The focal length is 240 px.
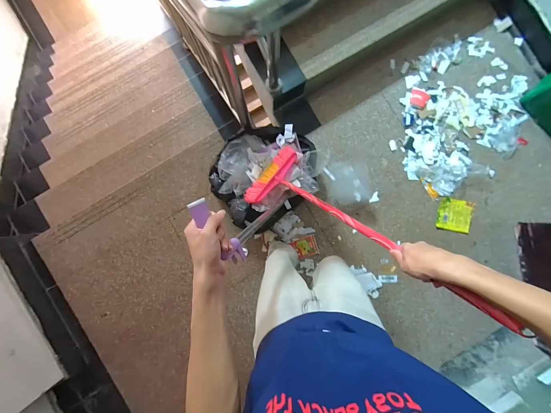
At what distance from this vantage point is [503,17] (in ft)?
4.613

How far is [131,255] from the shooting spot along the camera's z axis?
1.399 m

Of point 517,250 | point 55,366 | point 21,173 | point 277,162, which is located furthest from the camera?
point 21,173

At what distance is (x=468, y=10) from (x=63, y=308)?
2919 millimetres

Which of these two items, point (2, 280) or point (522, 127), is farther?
point (522, 127)

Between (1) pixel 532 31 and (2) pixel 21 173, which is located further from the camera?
(2) pixel 21 173

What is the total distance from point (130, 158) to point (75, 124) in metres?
0.877

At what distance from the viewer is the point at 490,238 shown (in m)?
1.388

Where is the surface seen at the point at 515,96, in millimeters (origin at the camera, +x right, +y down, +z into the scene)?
(1400, -639, 1399)

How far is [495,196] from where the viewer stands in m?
1.393

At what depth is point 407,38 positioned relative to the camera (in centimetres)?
135.6

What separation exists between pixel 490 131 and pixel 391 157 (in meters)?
0.585

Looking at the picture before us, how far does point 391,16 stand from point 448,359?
1.911m

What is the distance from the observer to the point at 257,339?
1.937ft

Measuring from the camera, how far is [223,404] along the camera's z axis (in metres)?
0.341

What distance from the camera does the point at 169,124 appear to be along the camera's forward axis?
5.200ft

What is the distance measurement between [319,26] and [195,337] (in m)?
1.487

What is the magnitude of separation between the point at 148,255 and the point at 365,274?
49.33 inches

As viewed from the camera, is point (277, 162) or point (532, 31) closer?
point (277, 162)

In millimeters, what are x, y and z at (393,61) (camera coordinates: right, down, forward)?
(687, -844, 1398)

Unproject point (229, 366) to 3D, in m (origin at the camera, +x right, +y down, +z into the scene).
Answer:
(-0.069, 0.242, 0.363)

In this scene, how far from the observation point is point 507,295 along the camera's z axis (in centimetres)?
31.9

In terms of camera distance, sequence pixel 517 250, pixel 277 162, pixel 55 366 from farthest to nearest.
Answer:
1. pixel 517 250
2. pixel 55 366
3. pixel 277 162
